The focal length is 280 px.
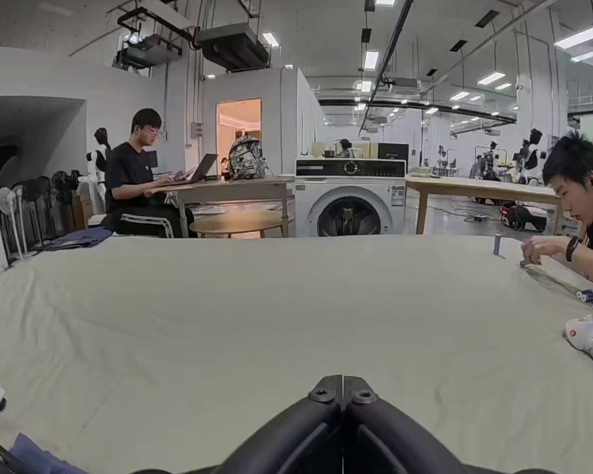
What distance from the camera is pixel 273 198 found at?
1683 mm

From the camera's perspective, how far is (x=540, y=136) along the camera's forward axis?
282.9 cm

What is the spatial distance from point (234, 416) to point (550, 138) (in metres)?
7.263

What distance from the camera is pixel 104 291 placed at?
59.7 cm

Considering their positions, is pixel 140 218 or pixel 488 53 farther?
pixel 488 53

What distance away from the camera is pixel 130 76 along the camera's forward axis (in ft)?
15.426

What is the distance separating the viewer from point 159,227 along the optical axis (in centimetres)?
174.9

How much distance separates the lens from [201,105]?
6153mm

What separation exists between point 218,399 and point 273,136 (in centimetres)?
644.3

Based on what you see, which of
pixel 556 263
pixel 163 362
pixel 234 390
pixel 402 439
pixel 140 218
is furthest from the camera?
pixel 140 218

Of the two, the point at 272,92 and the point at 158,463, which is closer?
the point at 158,463

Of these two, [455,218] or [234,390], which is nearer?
[234,390]

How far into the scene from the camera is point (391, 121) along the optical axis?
747.8cm

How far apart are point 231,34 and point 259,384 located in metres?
5.771

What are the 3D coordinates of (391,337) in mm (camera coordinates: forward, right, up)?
(402, 147, -159)

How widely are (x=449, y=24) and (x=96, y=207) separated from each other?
9.545 metres

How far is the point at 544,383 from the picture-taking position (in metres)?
0.235

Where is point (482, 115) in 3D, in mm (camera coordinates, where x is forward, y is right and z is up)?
(6290, 5125, 3615)

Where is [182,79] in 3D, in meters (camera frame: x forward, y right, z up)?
(5.402, -2.650, 3.500)

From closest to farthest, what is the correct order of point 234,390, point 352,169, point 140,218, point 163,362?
point 234,390 < point 163,362 < point 352,169 < point 140,218

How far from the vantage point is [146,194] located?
65.76 inches

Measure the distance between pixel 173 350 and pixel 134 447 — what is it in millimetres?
185

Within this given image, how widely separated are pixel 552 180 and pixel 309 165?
112.0 centimetres
